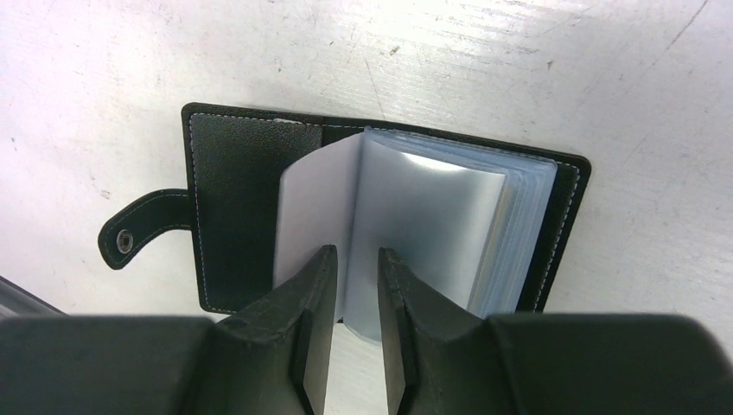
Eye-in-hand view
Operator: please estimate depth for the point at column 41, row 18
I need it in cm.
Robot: Around 20.5 cm.
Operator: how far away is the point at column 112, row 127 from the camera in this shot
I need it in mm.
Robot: Around 214 mm.
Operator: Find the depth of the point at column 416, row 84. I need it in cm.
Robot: Around 14.3 cm.
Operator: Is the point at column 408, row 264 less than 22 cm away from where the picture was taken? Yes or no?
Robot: Yes.
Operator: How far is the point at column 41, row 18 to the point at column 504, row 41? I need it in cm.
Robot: Around 24.4 cm.
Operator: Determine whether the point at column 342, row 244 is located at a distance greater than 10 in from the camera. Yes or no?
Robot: No.
